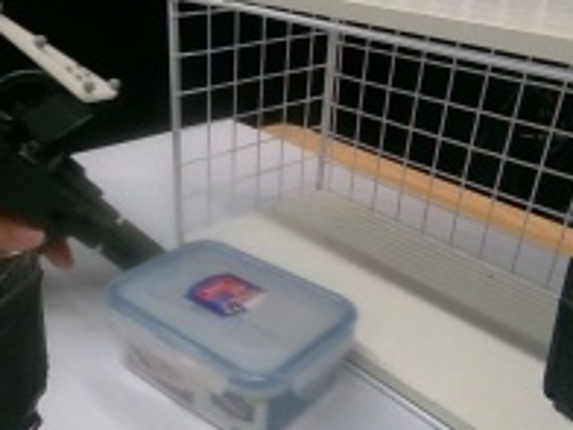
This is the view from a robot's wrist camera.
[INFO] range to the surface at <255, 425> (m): 0.298
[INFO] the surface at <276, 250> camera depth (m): 0.472
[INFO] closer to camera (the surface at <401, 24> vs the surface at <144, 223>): surface at <401, 24>
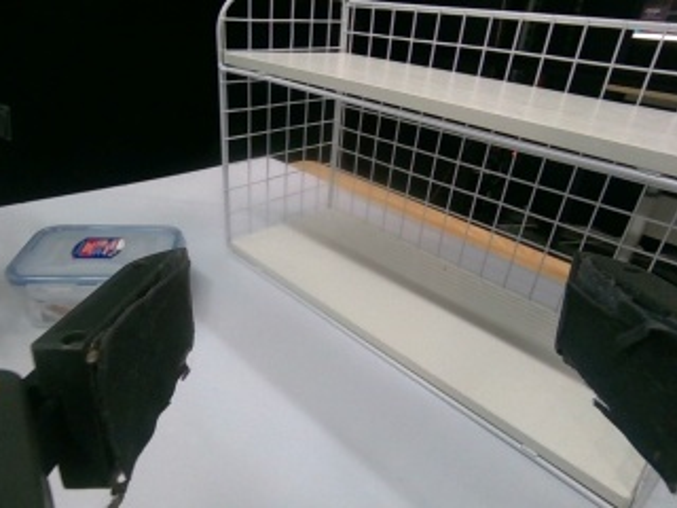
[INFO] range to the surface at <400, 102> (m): 0.309
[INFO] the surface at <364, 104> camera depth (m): 0.329
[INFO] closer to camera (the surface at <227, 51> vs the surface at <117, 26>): surface at <227, 51>
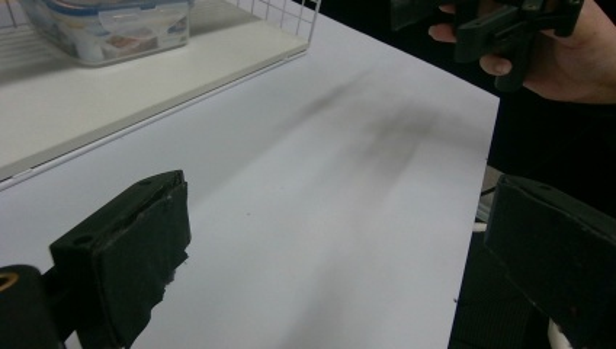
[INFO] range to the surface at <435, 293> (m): 0.204
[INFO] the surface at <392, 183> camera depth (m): 0.274
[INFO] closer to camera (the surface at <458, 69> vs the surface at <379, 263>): surface at <379, 263>
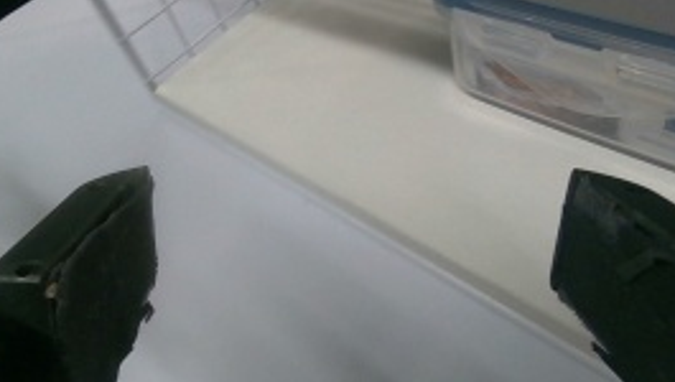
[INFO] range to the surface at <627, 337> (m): 0.083
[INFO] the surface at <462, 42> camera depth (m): 0.194
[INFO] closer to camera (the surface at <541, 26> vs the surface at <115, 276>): surface at <115, 276>
